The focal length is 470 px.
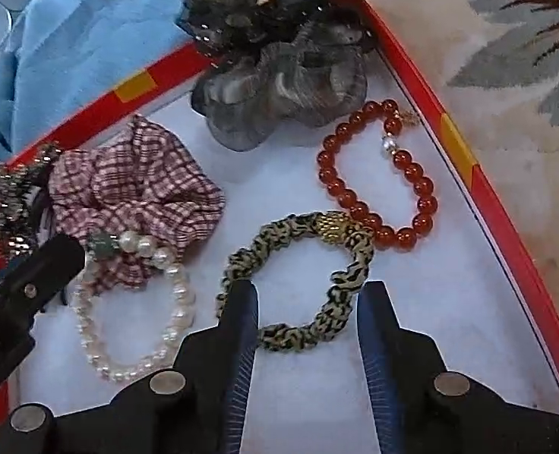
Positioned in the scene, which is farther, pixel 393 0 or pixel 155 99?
pixel 155 99

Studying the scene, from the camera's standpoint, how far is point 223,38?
20.7 cm

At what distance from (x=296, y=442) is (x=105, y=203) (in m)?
0.138

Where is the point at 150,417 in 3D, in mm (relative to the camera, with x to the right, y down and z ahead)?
(-21, 32, 71)

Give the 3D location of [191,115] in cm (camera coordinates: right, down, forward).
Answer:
(-4.8, -6.0, 24.6)

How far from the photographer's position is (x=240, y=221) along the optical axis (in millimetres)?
204

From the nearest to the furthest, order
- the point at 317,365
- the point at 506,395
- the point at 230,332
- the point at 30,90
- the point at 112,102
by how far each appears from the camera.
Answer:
the point at 230,332 → the point at 506,395 → the point at 317,365 → the point at 112,102 → the point at 30,90

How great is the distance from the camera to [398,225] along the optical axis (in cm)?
17.1

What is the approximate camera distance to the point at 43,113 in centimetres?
32.9

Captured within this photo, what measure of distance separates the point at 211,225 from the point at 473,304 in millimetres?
114

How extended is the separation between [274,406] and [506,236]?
0.330 feet

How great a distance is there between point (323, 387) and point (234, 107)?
117mm

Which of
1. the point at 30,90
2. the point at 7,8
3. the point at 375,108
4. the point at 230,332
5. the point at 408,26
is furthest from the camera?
the point at 7,8

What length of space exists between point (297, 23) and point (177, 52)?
0.084m

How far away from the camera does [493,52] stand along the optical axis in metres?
0.186

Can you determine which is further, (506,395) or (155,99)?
(155,99)

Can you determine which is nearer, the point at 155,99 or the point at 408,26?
the point at 408,26

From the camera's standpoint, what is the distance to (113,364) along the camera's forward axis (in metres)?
0.198

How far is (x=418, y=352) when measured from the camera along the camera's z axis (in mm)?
91

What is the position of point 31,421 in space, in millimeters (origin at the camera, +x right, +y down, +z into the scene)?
(-43, 35, 67)

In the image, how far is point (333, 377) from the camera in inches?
6.26

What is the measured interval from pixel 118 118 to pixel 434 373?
9.73 inches

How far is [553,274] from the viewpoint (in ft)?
0.455
